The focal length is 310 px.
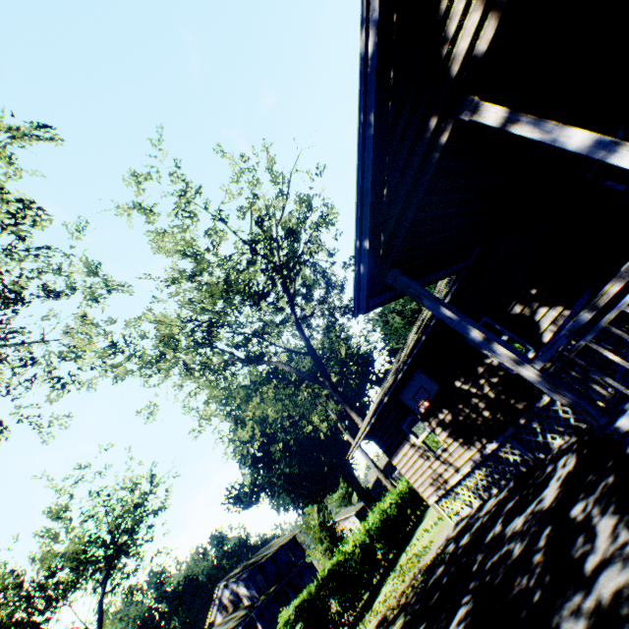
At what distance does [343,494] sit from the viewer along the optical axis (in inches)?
2569

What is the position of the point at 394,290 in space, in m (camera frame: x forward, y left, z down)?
(5.98, -1.52, -0.46)

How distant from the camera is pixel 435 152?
14.0 ft

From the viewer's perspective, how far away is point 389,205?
5.00m

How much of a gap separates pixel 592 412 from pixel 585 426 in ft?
19.9

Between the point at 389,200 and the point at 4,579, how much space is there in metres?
48.4

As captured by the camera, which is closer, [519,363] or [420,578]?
[519,363]

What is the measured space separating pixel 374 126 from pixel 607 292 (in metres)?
3.44

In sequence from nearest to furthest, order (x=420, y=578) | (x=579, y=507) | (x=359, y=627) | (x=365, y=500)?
1. (x=579, y=507)
2. (x=420, y=578)
3. (x=359, y=627)
4. (x=365, y=500)

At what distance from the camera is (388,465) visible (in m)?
68.2

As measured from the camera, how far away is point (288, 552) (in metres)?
49.2

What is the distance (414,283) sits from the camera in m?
5.21

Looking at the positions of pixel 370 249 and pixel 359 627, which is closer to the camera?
pixel 370 249

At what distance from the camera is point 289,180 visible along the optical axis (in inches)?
829

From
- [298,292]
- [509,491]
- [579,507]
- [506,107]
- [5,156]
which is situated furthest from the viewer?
[298,292]

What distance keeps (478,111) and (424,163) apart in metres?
0.83

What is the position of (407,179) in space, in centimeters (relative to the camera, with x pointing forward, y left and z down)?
(467, -138, -201)

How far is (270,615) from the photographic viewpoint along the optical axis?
38188mm

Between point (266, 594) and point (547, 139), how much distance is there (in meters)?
48.6

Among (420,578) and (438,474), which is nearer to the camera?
(420,578)

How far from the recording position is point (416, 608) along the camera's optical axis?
8.52 m

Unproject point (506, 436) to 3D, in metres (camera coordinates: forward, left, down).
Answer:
(9.81, -5.99, 3.82)

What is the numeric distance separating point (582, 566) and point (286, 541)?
170 feet
